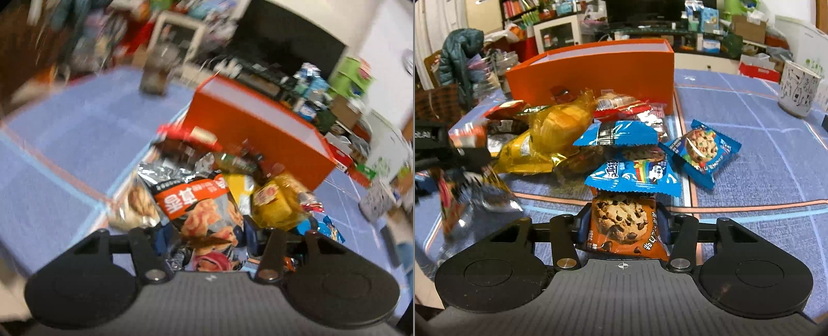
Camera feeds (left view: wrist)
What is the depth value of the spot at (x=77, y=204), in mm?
183

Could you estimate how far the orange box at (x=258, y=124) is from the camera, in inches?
11.4

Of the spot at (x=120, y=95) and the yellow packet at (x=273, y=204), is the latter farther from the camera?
Nope.

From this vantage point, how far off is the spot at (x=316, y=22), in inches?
55.2

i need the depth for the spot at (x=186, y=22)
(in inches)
51.5

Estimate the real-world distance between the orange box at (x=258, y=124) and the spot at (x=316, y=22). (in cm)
219.0

